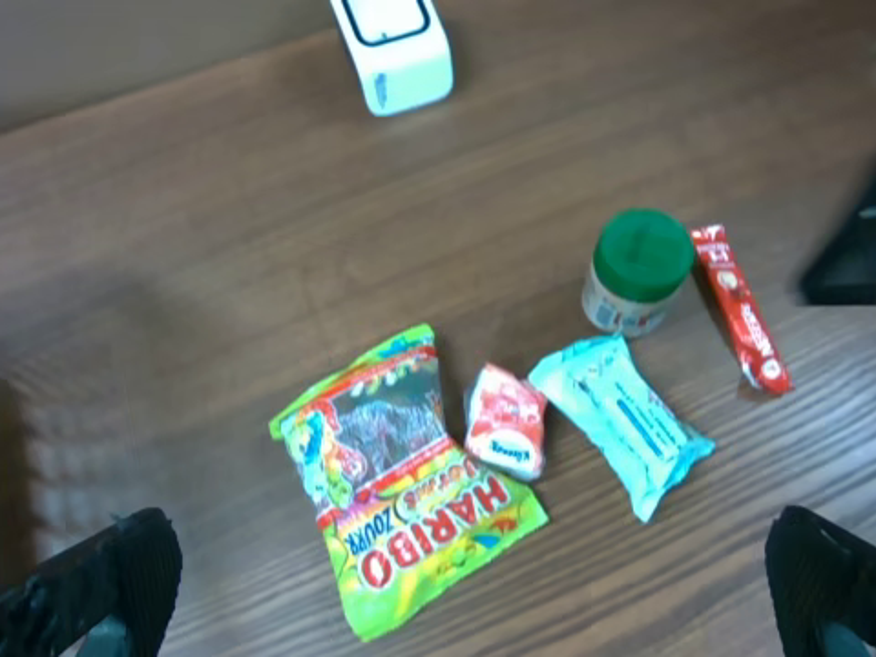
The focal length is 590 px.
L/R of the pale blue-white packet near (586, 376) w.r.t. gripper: right
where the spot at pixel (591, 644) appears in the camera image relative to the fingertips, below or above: below
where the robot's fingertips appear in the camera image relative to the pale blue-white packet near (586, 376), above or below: below
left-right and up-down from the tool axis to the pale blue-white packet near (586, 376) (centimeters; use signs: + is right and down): 7.7, 14.0
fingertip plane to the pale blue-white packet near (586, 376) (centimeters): 28.7
